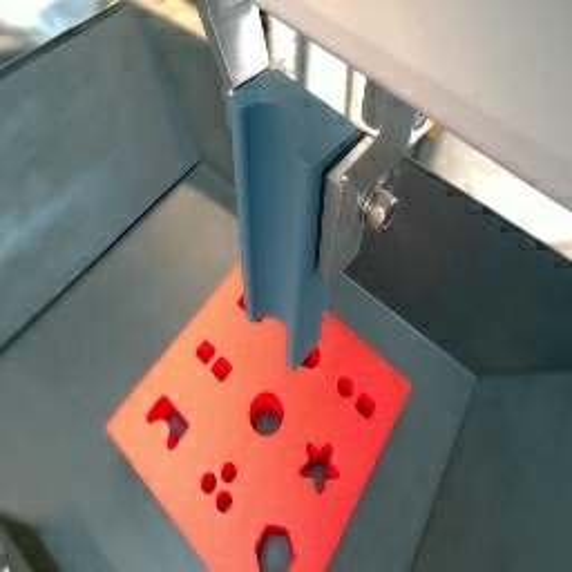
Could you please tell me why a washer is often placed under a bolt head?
A washer spreads the clamping load and helps protect the surface beneath it.
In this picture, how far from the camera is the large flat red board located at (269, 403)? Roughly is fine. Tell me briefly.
Roughly 383 millimeters.
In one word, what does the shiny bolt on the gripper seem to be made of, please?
Metal
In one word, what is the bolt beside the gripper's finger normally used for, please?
Fastening
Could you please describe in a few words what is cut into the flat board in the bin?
Holes of various shapes
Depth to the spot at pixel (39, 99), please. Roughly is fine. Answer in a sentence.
The camera is 460 millimeters from the spot at pixel (39, 99).
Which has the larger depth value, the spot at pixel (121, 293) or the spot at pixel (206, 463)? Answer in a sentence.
The spot at pixel (121, 293) is further away.
